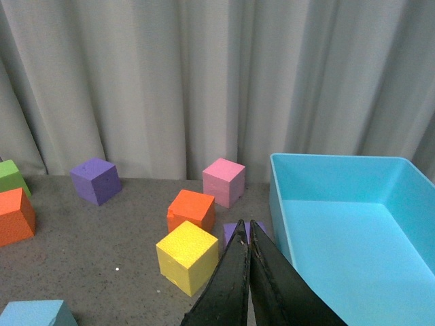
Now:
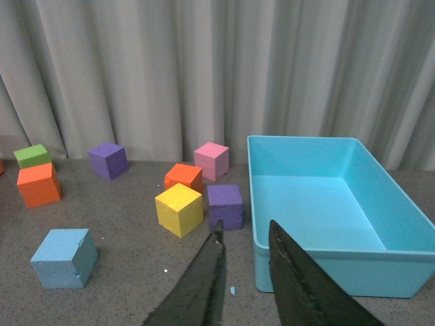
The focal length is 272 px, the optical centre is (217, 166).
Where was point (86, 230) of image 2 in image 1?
[60, 302]
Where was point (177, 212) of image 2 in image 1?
[186, 269]
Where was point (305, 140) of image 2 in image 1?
[341, 159]
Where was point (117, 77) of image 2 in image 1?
[106, 78]
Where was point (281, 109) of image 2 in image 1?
[306, 117]
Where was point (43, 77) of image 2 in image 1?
[12, 77]
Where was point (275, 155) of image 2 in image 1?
[302, 177]
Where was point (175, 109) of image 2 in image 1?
[179, 117]
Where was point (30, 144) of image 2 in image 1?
[1, 158]
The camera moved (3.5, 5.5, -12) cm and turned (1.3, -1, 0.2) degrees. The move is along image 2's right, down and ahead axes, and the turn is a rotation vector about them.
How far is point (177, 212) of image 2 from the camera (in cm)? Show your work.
Match in image 1: (186, 269)
Lens distortion: small
Without the rotation = (186, 269) rotated by (-1.3, 1, -0.2) degrees = (191, 276)
Shift in y = 276 - 212 = 64 px
Pixels from centre = 276 - 166 = 110 px
Depth = (focal length * move down - pixels from centre * move ahead) / shift = (272 * 5.5 - 110 * (-12)) / 64 = (1496 - (-1320)) / 64 = 2816 / 64 = 44.0 cm
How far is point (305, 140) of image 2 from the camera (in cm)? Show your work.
Match in image 1: (341, 159)
Lens distortion: small
Without the rotation = (341, 159) rotated by (-1.3, 1, -0.2) degrees = (347, 165)
Shift in x = 347 - 305 = 42 px
Pixels from centre = 347 - 217 = 130 px
Depth = (focal length * move right - pixels from centre * move ahead) / shift = (272 * 3.5 - 130 * (-12)) / 42 = (952 - (-1560)) / 42 = 2512 / 42 = 59.8 cm
